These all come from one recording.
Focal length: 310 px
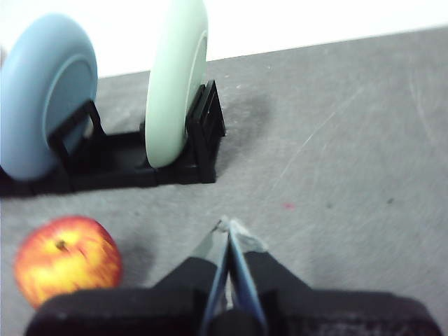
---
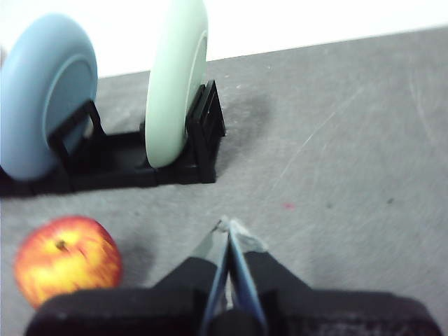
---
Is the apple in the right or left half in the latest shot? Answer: left
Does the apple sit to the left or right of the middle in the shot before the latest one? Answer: left
